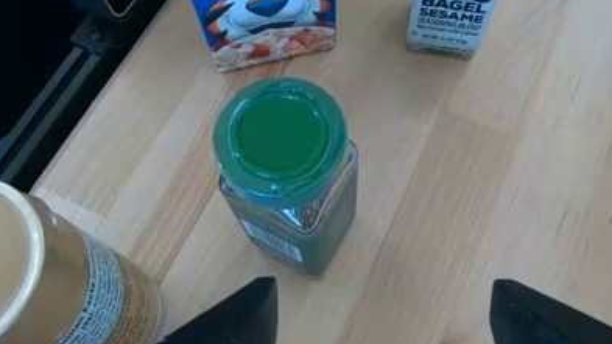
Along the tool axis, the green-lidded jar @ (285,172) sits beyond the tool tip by 6 centimetres.
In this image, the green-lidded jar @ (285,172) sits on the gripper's left.
